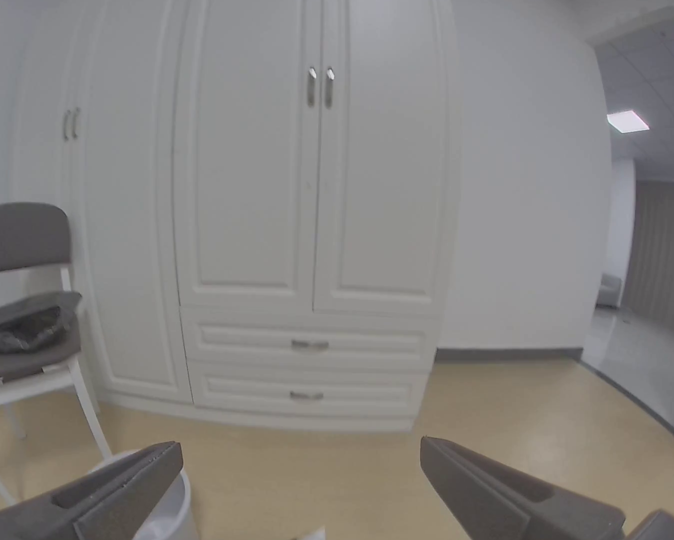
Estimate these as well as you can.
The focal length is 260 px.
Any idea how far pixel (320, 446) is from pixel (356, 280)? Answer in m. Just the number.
0.553
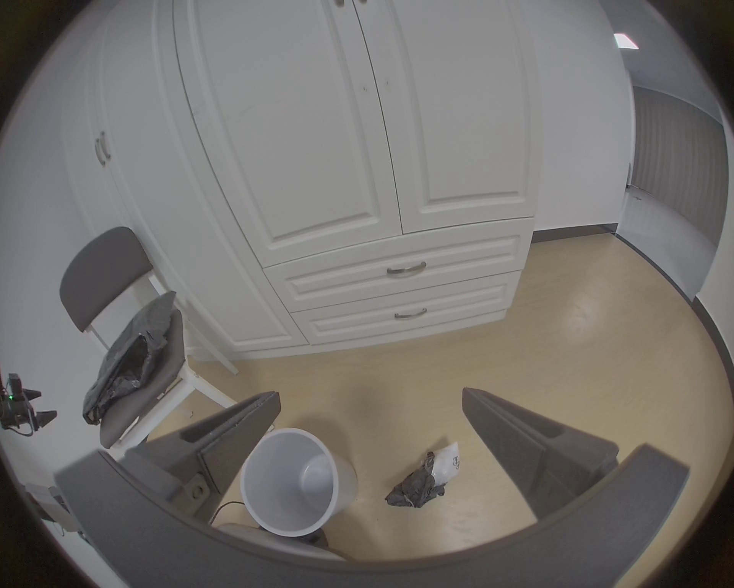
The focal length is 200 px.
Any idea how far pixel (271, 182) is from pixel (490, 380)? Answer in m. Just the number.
0.845
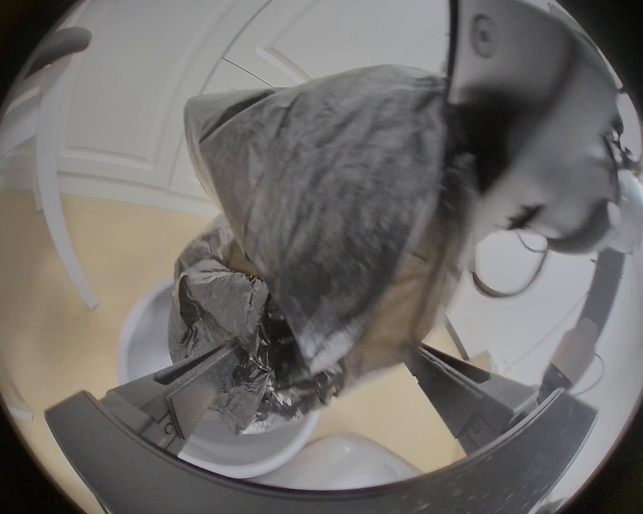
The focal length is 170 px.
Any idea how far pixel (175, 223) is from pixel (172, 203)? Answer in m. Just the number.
0.069
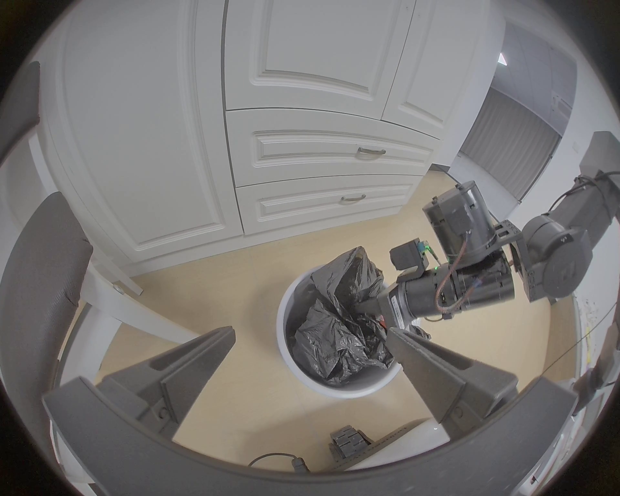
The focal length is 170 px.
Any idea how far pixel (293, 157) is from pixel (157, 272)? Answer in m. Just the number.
0.605
